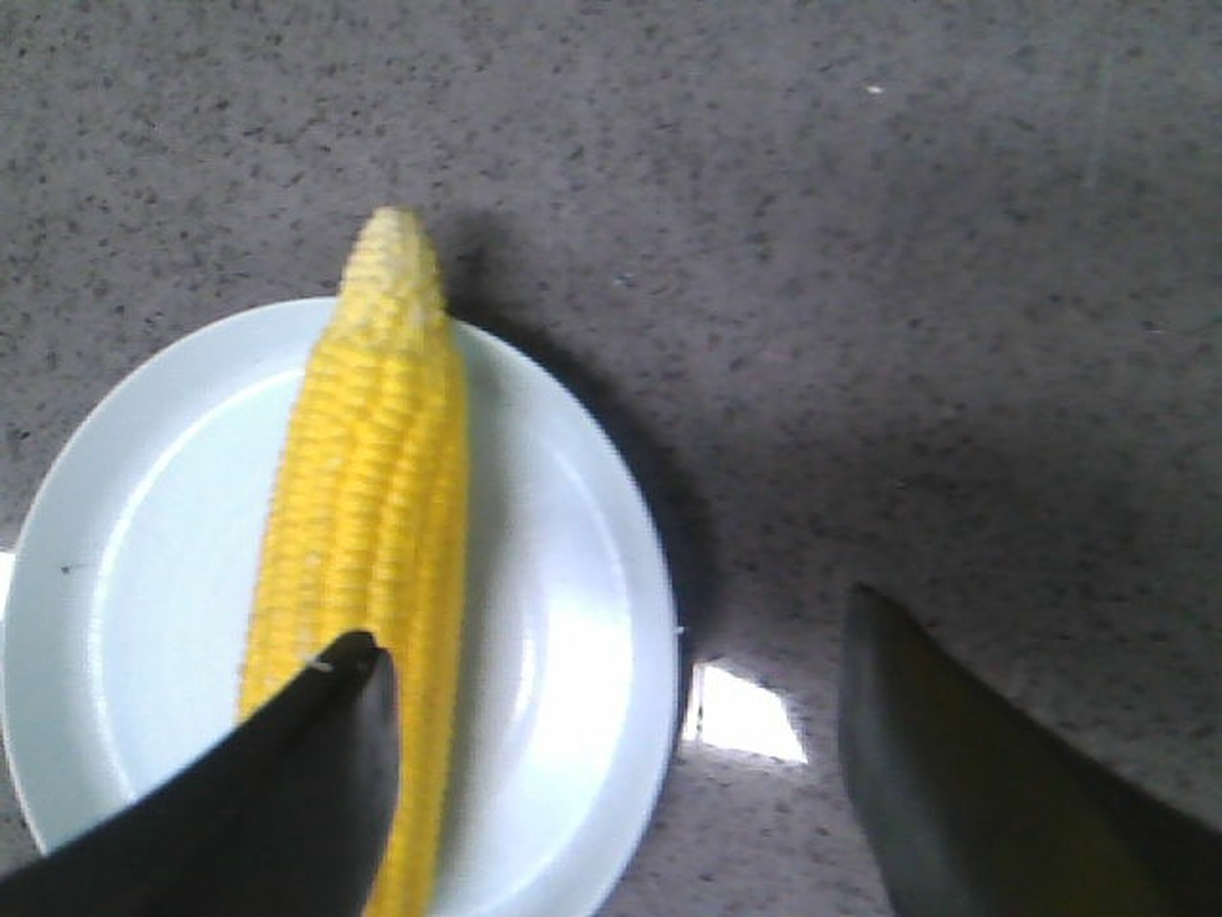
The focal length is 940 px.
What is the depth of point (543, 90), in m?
0.254
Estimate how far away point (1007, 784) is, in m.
0.077
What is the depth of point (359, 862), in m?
0.101
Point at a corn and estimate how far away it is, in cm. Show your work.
Pixel: (367, 526)
Edge pixels: (265, 550), (462, 570)
Apparent size = √((462 - 265)² + (570 - 550)²) = 198 px
Actual size ≈ 4.4 cm
Depth = focal length · actual size / apparent size = 940 · 4.4 / 198 = 20.9 cm
